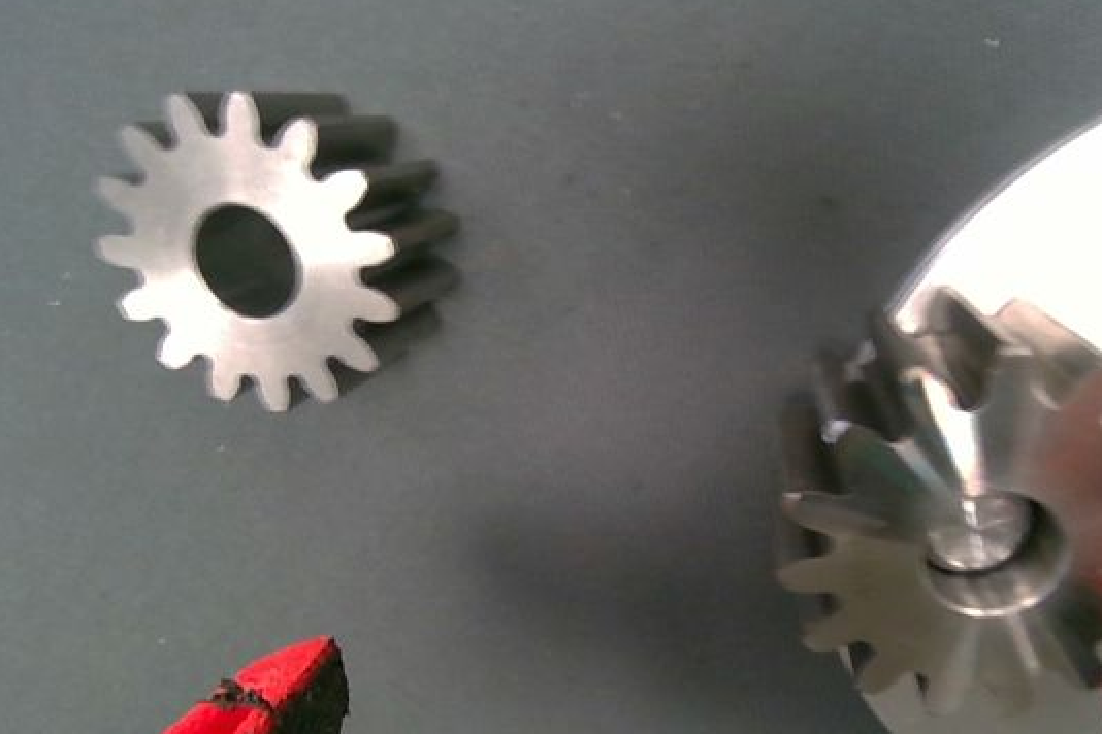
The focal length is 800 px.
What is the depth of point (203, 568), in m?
0.152
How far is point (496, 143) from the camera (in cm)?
11.4
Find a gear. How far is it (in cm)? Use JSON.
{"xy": [281, 234], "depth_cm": 10.8}
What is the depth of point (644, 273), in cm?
12.0
